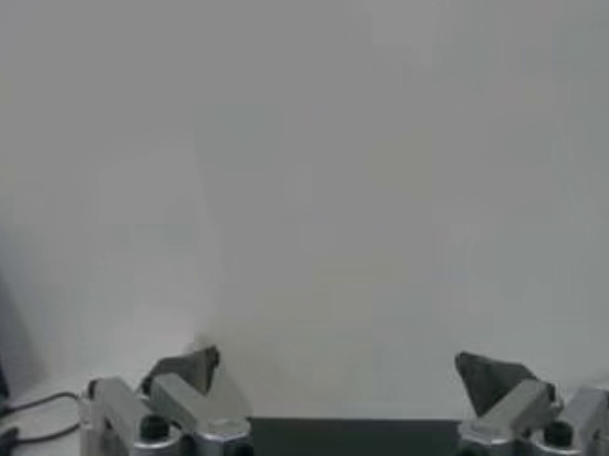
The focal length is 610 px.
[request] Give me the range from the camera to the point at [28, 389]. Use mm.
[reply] ~772 mm
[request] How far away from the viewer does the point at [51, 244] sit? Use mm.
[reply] ~761 mm
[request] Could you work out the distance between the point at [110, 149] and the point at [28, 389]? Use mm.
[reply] ~319 mm
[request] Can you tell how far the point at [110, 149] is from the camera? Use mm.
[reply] ~726 mm
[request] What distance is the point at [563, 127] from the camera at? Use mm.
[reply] ~647 mm
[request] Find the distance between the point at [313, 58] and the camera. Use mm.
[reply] ~671 mm
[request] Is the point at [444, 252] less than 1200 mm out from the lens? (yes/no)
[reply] Yes
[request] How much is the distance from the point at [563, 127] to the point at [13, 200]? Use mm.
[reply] ~648 mm
